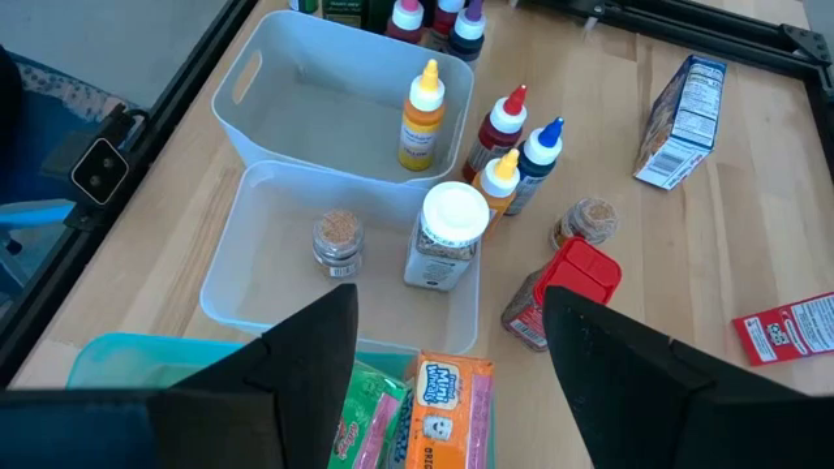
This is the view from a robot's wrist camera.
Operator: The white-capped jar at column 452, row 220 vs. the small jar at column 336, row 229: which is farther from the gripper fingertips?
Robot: The small jar
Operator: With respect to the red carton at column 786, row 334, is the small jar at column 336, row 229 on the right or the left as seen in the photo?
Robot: Left
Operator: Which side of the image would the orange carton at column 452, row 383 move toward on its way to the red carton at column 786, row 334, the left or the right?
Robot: Right
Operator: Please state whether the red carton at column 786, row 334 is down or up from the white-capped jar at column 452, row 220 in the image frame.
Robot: Down
